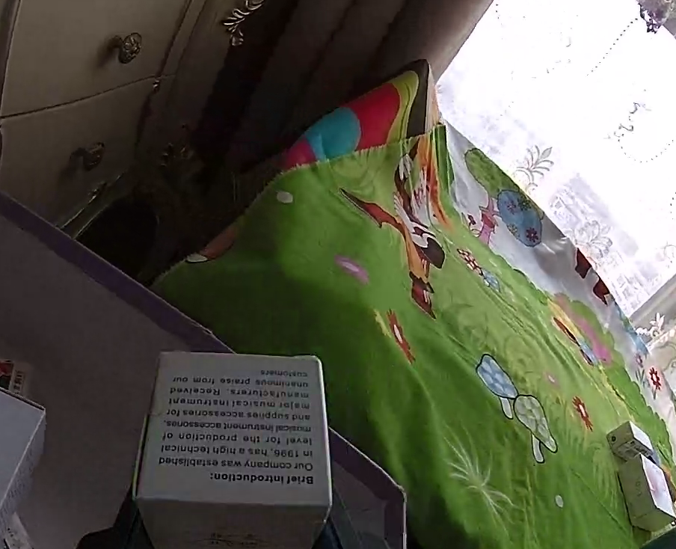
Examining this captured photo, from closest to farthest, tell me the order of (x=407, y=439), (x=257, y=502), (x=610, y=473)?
1. (x=257, y=502)
2. (x=407, y=439)
3. (x=610, y=473)

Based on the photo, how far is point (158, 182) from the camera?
1.808 ft

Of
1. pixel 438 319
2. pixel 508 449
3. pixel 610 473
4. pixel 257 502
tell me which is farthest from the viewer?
pixel 610 473

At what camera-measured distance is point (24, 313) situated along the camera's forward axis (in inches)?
8.77

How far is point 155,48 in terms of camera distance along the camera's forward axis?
0.38m

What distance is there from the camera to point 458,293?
41.0 cm

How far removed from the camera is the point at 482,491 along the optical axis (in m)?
0.24

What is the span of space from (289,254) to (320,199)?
0.222ft

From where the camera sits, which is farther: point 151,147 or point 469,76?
point 469,76

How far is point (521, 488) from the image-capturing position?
0.872ft

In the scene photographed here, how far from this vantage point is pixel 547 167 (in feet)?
2.34

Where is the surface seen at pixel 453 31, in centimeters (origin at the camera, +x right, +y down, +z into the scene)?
(14.9, -28.9, 48.2)

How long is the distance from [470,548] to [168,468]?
0.19 metres

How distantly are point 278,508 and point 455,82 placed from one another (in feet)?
2.51

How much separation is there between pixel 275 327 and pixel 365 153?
0.22 m

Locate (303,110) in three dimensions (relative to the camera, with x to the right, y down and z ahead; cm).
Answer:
(-3.4, -20.5, 54.9)

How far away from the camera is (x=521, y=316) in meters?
0.48

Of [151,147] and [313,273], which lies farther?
[151,147]

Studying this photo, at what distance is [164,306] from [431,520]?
0.17m

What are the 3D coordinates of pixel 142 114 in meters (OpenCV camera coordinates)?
(-0.193, -0.178, 0.437)

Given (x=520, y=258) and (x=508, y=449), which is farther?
(x=520, y=258)

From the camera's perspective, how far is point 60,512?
0.620 feet

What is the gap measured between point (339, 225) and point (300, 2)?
34.0 cm
